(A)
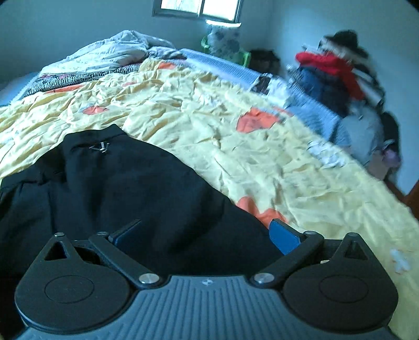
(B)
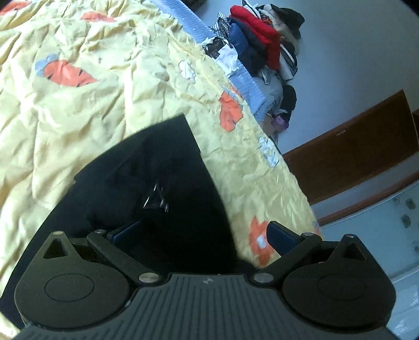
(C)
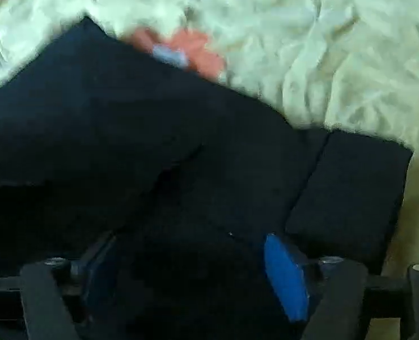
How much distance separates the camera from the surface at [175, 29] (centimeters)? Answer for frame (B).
About 44.6 centimetres.

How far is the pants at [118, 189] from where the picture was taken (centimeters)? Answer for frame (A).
About 20.1 centimetres.

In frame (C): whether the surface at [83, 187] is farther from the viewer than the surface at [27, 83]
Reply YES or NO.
NO.

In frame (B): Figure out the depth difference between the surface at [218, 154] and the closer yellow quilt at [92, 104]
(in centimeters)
About 16.4 centimetres.

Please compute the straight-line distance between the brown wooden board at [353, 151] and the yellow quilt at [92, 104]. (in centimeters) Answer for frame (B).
About 257.2 centimetres.

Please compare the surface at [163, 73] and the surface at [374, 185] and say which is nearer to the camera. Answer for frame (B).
The surface at [163, 73].

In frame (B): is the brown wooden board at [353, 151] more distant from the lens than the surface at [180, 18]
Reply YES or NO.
YES.

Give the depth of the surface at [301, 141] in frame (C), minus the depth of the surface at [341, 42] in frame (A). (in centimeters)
-90.8 centimetres.

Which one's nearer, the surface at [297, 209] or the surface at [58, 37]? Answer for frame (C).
The surface at [297, 209].

